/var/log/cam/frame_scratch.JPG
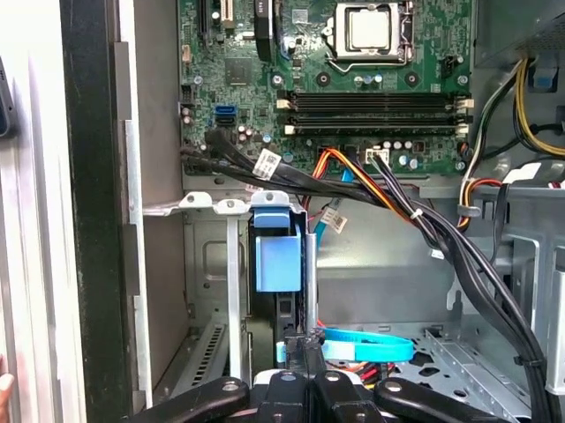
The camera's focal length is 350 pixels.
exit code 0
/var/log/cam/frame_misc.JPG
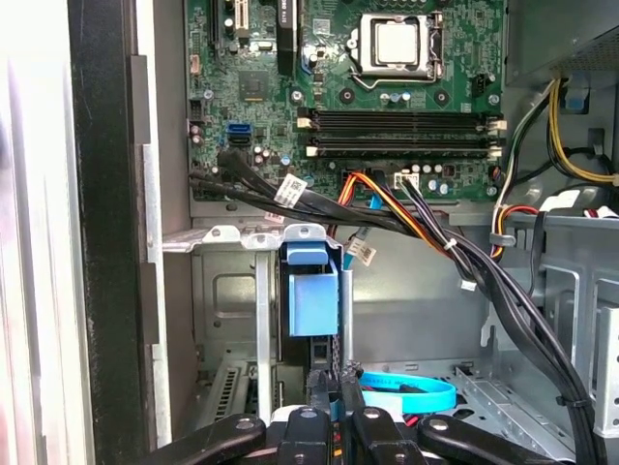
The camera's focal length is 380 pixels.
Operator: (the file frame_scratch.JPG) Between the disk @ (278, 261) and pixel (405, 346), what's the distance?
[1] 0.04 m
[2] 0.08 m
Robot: 2
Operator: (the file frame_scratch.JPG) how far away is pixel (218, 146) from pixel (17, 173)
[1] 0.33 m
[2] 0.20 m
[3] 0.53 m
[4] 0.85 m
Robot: 2
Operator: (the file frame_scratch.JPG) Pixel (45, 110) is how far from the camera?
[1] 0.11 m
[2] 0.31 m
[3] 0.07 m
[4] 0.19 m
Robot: 2
